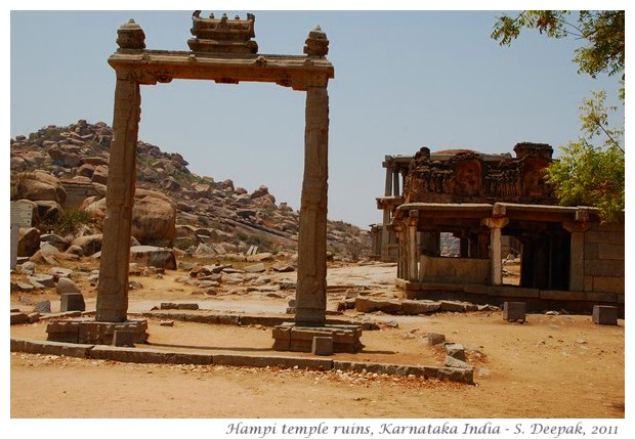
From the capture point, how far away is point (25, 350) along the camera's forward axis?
9977 mm

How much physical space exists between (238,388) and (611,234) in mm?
15245

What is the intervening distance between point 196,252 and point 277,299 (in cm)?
1874

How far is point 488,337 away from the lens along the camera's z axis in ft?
45.2

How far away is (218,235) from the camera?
5703cm

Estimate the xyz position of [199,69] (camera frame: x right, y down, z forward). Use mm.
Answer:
(-2024, -2577, 11211)

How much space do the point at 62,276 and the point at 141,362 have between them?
14.5 m

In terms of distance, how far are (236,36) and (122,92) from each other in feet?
7.21

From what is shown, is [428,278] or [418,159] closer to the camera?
[428,278]

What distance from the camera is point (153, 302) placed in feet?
64.5

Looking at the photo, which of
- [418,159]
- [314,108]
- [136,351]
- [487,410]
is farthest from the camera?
[418,159]

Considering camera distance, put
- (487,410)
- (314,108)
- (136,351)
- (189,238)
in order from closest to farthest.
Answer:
(487,410) → (136,351) → (314,108) → (189,238)

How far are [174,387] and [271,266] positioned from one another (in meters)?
25.5

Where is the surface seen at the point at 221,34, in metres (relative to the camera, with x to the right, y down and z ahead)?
(-1.66, -3.21, 11.34)

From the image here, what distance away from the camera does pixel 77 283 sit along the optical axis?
885 inches

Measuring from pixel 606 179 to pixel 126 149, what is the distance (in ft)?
25.1

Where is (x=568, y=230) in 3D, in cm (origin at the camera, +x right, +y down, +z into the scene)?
(758, 34, 1975)

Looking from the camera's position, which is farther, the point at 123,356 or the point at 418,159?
the point at 418,159

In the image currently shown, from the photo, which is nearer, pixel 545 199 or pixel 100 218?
pixel 545 199

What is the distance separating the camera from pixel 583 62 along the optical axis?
28.4 ft

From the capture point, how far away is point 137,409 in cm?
652

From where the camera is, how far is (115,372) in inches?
340

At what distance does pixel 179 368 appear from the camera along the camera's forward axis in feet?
29.5
